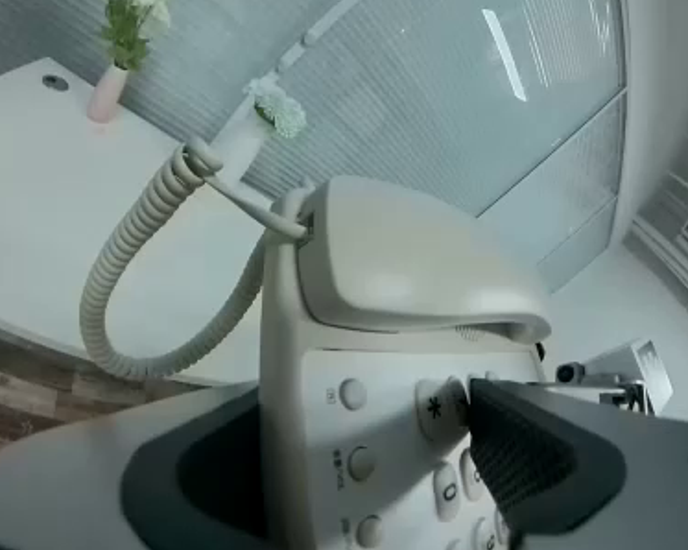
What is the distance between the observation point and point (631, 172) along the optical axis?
1.392 m

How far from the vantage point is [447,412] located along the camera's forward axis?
0.280ft

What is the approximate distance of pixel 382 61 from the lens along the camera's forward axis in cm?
65.2

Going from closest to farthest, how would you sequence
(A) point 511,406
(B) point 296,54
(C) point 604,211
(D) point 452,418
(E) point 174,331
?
(A) point 511,406 → (D) point 452,418 → (E) point 174,331 → (B) point 296,54 → (C) point 604,211

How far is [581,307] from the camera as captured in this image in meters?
2.437

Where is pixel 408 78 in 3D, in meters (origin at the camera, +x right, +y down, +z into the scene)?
(0.180, -0.590, 0.702)

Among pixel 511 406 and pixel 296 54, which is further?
pixel 296 54

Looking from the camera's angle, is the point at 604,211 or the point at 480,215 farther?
the point at 604,211

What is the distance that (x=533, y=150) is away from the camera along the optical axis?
40.46 inches

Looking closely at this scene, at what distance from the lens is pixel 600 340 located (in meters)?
2.276

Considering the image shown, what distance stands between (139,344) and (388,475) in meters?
0.401

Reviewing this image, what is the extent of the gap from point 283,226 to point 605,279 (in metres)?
3.765

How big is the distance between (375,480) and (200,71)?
82.9 centimetres

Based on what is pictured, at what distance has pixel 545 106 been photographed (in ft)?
2.834

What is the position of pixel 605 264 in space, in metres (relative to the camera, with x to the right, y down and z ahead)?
(3.008, -0.068, 2.396)

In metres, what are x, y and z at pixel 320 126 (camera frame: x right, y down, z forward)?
(-0.079, -0.435, 0.757)

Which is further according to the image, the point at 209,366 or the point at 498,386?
the point at 209,366

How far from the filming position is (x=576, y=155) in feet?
3.688

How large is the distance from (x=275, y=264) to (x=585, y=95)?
160.2 cm

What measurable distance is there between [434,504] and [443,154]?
1.069 meters

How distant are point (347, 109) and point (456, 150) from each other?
1.525 ft

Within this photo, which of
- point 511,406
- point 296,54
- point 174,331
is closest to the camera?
point 511,406

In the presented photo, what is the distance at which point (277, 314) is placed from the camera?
71mm
